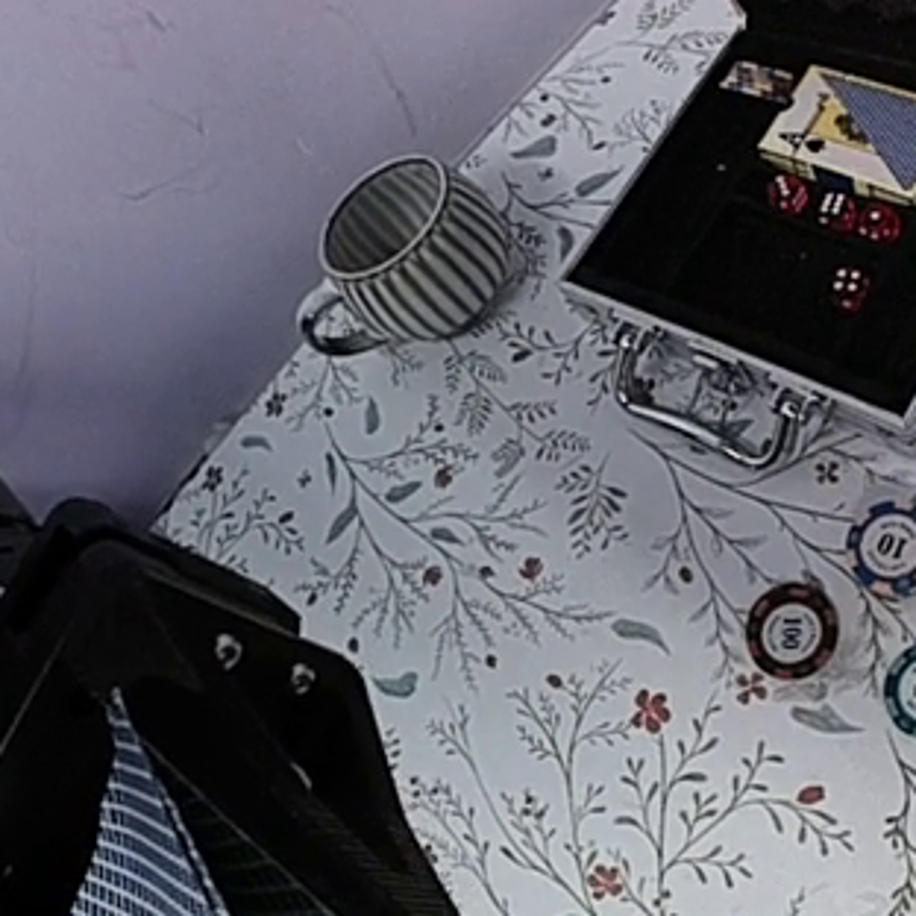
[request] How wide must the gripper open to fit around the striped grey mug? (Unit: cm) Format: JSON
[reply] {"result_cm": 12.6}
